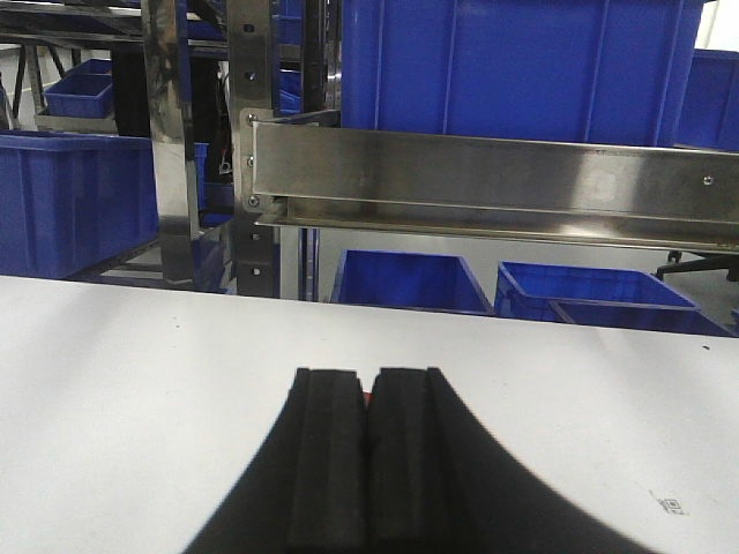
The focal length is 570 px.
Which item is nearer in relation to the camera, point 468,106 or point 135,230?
point 468,106

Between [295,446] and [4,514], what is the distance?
33.6 centimetres

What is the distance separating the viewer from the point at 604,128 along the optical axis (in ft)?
1.814

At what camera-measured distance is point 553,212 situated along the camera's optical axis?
562mm

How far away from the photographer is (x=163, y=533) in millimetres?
326

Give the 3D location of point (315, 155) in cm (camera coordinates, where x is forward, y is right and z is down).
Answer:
(55.2, -5.2, -10.2)

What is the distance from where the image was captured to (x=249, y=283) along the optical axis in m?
0.754

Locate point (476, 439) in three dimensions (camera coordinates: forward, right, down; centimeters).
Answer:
(8.9, 1.6, 2.8)

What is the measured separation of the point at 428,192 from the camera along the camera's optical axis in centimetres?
55.9

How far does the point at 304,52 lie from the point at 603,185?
2.618 ft

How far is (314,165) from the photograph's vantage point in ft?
1.821

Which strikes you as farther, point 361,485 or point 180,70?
point 180,70

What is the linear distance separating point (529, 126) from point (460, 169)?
79 millimetres

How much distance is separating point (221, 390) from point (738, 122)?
1.035 m

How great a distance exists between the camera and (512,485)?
0.078 metres

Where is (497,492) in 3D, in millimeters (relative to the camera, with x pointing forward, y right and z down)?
(75, 17, 30)

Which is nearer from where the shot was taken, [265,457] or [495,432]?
[265,457]

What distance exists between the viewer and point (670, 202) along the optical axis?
1.831 feet

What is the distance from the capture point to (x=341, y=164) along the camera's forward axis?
554mm

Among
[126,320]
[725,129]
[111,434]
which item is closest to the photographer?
[111,434]

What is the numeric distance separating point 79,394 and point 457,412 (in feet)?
1.376

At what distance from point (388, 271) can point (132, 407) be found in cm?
124.7

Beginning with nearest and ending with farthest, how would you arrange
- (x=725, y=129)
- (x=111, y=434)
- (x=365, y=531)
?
(x=365, y=531) → (x=111, y=434) → (x=725, y=129)
